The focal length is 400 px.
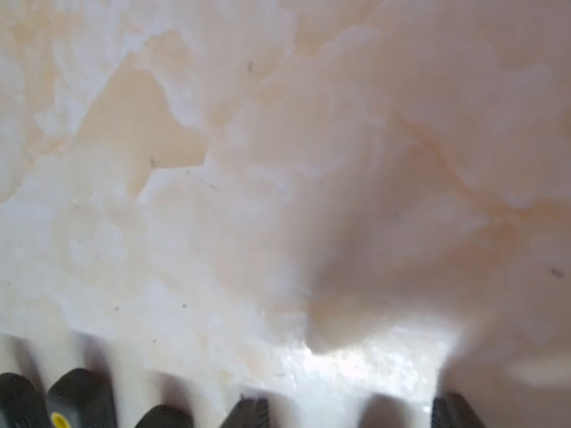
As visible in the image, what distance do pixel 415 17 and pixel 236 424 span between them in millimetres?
84

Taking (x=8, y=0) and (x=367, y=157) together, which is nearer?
(x=367, y=157)

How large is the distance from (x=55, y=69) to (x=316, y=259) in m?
0.09

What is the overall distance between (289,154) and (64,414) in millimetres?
115

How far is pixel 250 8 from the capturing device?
0.09 metres

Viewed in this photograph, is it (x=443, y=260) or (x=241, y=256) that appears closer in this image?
(x=443, y=260)

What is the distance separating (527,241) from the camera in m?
0.07

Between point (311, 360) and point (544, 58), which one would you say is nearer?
point (544, 58)

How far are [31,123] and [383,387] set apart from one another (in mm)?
124

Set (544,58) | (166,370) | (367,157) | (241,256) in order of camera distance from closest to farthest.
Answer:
1. (544,58)
2. (367,157)
3. (241,256)
4. (166,370)

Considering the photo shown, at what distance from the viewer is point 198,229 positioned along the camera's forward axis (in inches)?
4.49

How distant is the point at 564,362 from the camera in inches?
3.08

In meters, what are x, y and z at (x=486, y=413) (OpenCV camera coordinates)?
(0.048, 0.044, 0.090)

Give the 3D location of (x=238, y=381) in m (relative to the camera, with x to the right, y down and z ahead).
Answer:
(-0.013, 0.047, 0.126)

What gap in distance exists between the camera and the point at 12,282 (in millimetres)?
164

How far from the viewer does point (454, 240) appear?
0.08 metres

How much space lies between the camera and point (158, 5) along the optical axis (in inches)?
3.87

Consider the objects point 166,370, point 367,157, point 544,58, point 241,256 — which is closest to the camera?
point 544,58

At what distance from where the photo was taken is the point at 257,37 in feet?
0.29

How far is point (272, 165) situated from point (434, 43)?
44mm

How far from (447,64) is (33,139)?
0.12 m

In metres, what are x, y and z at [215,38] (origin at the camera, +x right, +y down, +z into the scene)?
(-0.015, -0.037, 0.094)

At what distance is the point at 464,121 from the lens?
2.90 inches
